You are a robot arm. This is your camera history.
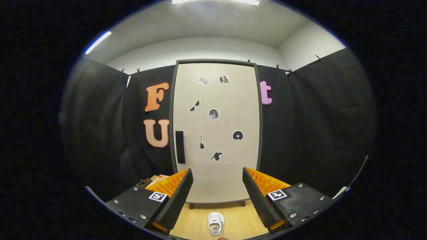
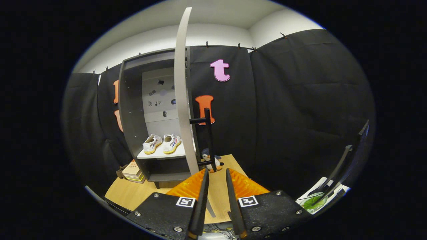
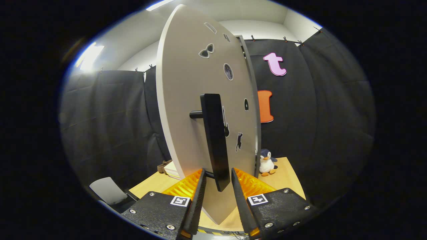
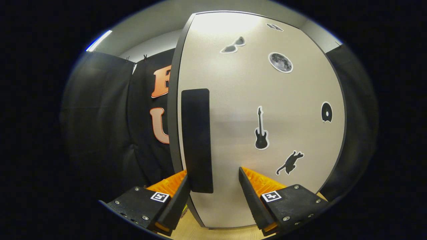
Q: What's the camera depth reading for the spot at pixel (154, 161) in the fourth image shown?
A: I'd estimate 0.428 m.
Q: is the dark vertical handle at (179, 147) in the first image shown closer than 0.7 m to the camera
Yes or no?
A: Yes.
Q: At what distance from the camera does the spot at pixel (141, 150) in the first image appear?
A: About 0.926 m from the camera.
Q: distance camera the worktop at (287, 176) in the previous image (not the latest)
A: Close to 0.517 m.
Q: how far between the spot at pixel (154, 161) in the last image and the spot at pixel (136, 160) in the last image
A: They're about 0.136 m apart.
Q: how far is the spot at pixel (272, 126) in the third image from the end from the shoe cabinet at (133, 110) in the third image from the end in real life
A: Approximately 1.189 m.
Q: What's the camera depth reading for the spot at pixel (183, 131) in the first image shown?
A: Estimated at 0.400 m.
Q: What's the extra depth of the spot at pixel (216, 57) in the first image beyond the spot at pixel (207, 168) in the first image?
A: Looks like 0.669 m.
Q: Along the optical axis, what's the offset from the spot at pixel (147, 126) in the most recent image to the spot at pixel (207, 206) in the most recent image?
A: I'd say -0.283 m.
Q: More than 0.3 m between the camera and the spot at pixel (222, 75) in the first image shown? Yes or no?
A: Yes.
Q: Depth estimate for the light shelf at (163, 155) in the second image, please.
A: The camera is 0.492 m from the light shelf at (163, 155) in the second image.
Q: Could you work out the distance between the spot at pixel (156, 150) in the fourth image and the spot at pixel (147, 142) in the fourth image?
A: 0.060 m or so.
